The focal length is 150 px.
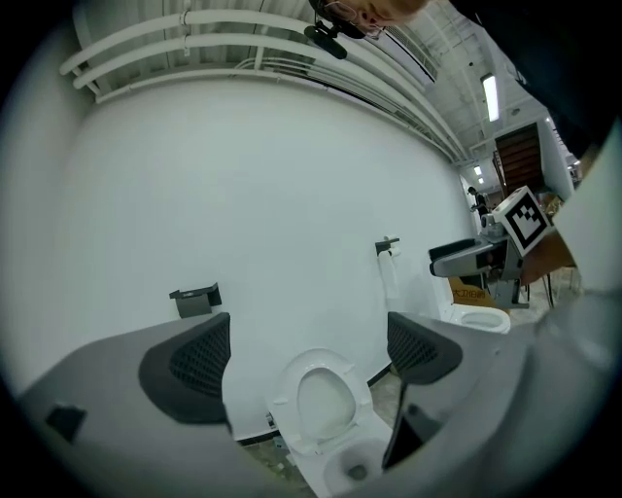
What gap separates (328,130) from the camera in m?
0.917

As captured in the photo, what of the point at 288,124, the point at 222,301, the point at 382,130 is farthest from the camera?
the point at 382,130

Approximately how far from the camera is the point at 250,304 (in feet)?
1.999

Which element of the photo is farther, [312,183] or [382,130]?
[382,130]

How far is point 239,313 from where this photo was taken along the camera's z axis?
1.918 feet

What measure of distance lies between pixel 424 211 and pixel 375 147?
2.874 ft

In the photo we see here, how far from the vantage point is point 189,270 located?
518 millimetres

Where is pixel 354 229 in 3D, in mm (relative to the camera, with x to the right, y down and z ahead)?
(278, -111, 897)

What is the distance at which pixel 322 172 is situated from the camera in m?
0.847

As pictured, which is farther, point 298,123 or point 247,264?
point 298,123

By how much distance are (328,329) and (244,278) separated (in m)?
0.523

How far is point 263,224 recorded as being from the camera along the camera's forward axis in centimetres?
67.5

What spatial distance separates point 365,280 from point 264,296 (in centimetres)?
62.1

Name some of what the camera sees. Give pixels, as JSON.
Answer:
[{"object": "raised seat", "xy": [326, 408]}]

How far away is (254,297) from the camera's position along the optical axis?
62.0cm

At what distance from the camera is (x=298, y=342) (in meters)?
0.673

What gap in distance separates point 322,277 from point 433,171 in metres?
2.505

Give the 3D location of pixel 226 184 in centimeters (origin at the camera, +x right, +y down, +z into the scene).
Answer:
(-40.1, -30.0, 61.8)
